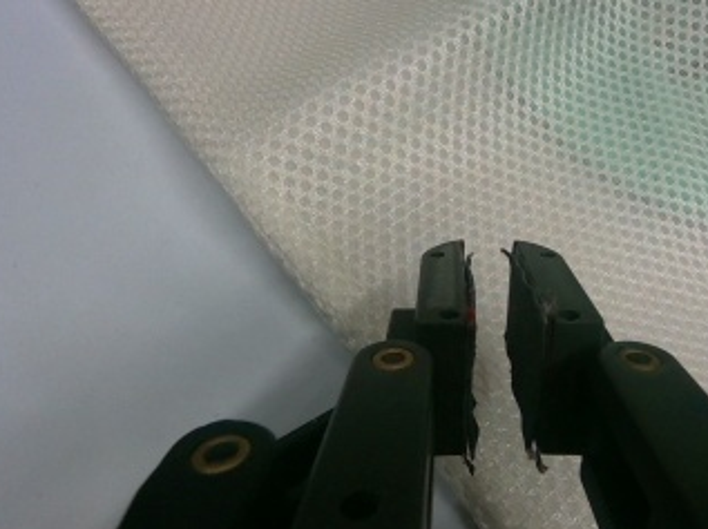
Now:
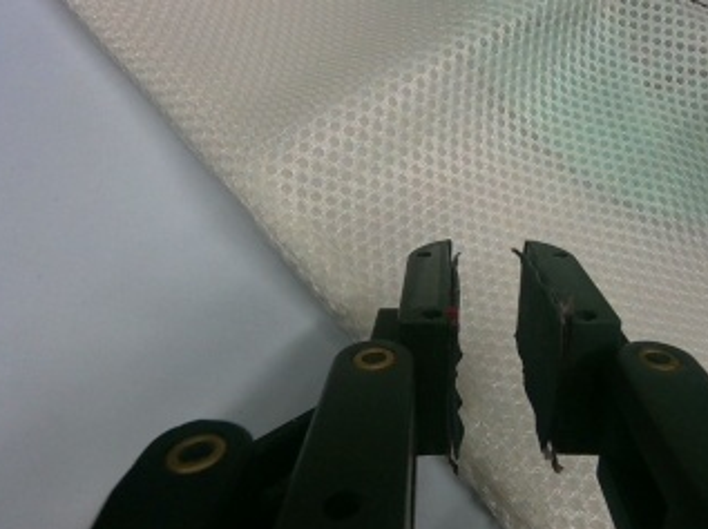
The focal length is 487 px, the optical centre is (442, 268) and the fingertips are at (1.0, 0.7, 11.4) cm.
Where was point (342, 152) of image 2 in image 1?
[335, 139]
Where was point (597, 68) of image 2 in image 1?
[616, 52]
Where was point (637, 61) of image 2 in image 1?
[661, 45]
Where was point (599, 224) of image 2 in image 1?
[614, 221]
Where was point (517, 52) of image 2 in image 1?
[528, 33]
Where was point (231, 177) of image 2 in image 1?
[215, 163]
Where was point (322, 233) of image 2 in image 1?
[311, 225]
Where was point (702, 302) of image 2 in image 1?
out of view
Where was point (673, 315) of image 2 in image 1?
[693, 322]
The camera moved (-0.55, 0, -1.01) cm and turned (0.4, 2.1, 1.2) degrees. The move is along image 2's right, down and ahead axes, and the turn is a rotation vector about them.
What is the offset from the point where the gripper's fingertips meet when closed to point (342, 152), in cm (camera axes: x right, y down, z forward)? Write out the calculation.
In image 1: (335, 139)
Lens distortion: small
Without the rotation = (335, 139) rotated by (-0.4, -2.1, -1.2) degrees = (314, 144)
Disparity in x = 314 - 342 = -28 px
Pixels from centre = 314 - 442 = -128 px
Depth = (focal length * move right - pixels from centre * move ahead) / disparity = (487 * (-0.55) - (-128) * (-1.01)) / (-28) = (-267.85 - 129.28) / (-28) = -397.13 / (-28) = 14.2 cm
Right of the camera = (x - centre x) * depth / focal length = (342 - 442) * 14.2 / 487 = -2.9 cm
Down from the camera = (y - centre y) * depth / focal length = (152 - 268) * 14.2 / 487 = -3.4 cm
Offset = (right, down, depth) - fingertips = (-2.9, -3.4, 14.2) - (1.0, 0.7, 11.4) = (-3.9, -4.1, 2.8) cm
Is that point where the fingertips would close? no
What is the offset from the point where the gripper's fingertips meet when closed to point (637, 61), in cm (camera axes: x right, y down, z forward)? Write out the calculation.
In image 1: (661, 45)
Lens distortion: small
Without the rotation = (661, 45) rotated by (-0.4, -2.1, -1.2) degrees = (635, 48)
Disparity in y = 48 - 61 = -13 px
Pixels from centre = 48 - 268 = -220 px
Depth = (focal length * move down - pixels from centre * move ahead) / disparity = (487 * 0 - (-220) * (-1.01)) / (-13) = (0 - 222.2) / (-13) = -222.2 / (-13) = 17.1 cm
Right of the camera = (x - centre x) * depth / focal length = (637 - 442) * 17.1 / 487 = 6.8 cm
Down from the camera = (y - centre y) * depth / focal length = (61 - 268) * 17.1 / 487 = -7.3 cm
Offset = (right, down, depth) - fingertips = (6.8, -7.3, 17.1) - (1.0, 0.7, 11.4) = (5.8, -8.0, 5.7) cm
Is that point where the fingertips would close? no
